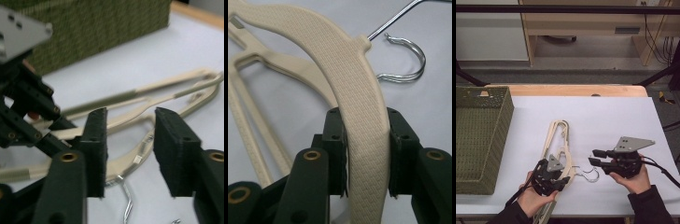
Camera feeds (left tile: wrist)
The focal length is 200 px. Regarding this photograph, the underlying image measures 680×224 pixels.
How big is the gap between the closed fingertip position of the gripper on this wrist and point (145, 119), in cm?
17.9

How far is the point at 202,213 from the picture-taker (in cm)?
7.0

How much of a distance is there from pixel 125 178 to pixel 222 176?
0.580 ft

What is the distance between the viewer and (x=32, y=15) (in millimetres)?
326

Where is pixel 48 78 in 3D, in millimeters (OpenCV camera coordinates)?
(-122, -63, 388)

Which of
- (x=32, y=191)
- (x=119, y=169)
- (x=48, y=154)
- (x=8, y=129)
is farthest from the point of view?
(x=119, y=169)

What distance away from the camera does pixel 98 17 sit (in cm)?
38.3

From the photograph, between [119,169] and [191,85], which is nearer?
[119,169]

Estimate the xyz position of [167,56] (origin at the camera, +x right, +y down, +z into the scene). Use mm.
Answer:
(108, -108, 393)

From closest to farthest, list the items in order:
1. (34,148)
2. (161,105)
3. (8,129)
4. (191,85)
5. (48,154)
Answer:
(8,129) → (48,154) → (34,148) → (161,105) → (191,85)

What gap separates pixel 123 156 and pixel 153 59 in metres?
0.222

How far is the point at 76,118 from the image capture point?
30.3 centimetres

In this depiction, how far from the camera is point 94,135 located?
8.2cm

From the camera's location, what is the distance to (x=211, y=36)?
427 mm

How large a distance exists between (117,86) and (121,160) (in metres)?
0.145

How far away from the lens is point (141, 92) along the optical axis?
0.324 m

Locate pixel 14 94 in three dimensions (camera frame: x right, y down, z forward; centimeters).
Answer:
(-10.0, -1.8, 21.0)

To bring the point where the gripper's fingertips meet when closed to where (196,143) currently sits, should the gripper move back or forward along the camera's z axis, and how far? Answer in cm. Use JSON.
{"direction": "back", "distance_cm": 3.6}

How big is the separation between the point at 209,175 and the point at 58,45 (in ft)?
1.197

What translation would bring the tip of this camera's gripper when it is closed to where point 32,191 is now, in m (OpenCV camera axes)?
(-0.037, 0.020, -0.045)

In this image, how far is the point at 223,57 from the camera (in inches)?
14.52

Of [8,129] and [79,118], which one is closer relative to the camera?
[8,129]

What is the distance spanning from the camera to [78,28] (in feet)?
1.234

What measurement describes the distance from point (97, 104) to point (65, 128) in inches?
4.04

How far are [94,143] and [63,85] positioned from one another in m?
0.308

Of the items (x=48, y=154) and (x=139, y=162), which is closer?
(x=48, y=154)

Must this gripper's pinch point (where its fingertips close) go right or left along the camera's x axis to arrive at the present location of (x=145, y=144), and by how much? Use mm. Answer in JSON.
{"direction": "right", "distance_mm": 31}
